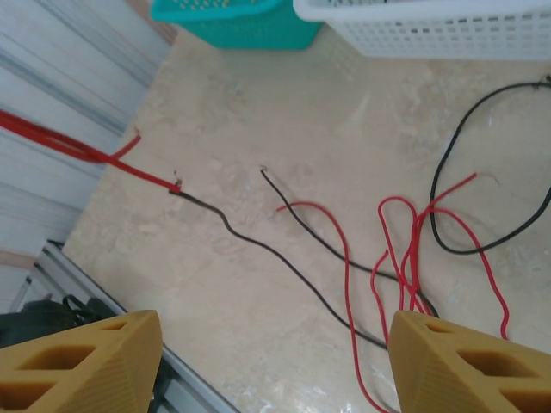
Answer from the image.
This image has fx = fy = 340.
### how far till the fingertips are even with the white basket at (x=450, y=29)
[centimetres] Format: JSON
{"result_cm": 24.8}

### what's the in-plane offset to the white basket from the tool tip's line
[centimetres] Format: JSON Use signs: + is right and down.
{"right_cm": 14.3, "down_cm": -7.7}

